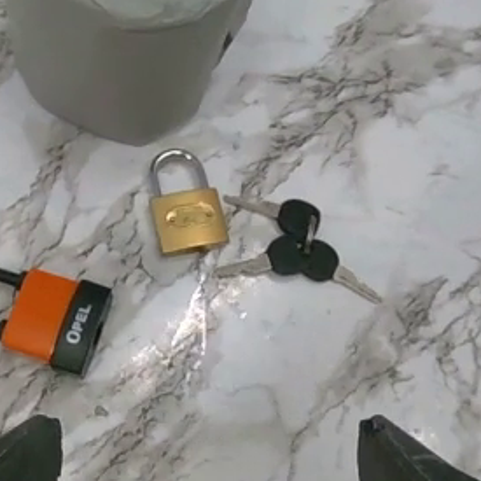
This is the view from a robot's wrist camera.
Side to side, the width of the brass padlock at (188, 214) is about 3.6 centimetres.
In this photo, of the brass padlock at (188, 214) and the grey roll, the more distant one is the brass padlock.
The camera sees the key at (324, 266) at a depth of 37.6 centimetres.
